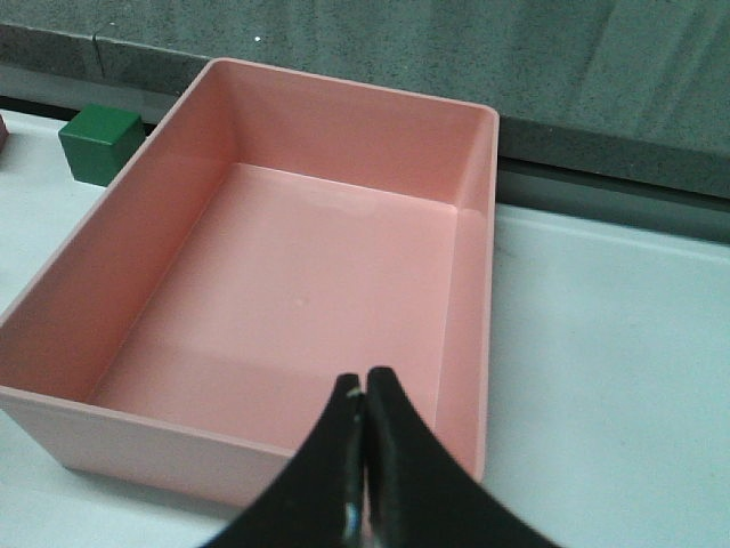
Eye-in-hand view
Of the surface at (37, 163) and the pink bin at (228, 446), which lies nearer to the camera? Return JSON.
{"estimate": "pink bin at (228, 446)"}
Between the green cube at (100, 142) and the surface at (144, 171), how far is it (centimetres)? Return JSON.
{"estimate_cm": 11.6}
Work out which of the surface at (648, 281) and the surface at (392, 509) is closer to the camera. Return JSON.
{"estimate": "surface at (392, 509)"}
